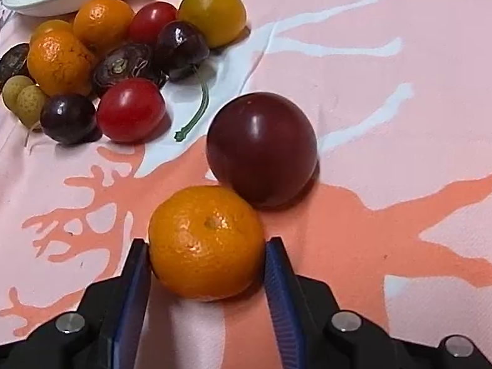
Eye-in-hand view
The orange seen at (206,236) stays put; to reach it, must the red fruit seen at (129,109) move farther from the camera or closer to it? closer
Is the orange seen at (206,236) narrow enough to fit in a gripper that opens to 6 centimetres? yep
In terms of the image's left and right, which way does the orange seen at (206,236) go to reach the red fruit seen at (129,109)? left
With fingers that open to 2 centimetres, is the red fruit seen at (129,109) too wide for the gripper to close around it? yep
To reach the orange seen at (206,236) in this image, which way should the red fruit seen at (129,109) go vertically? down
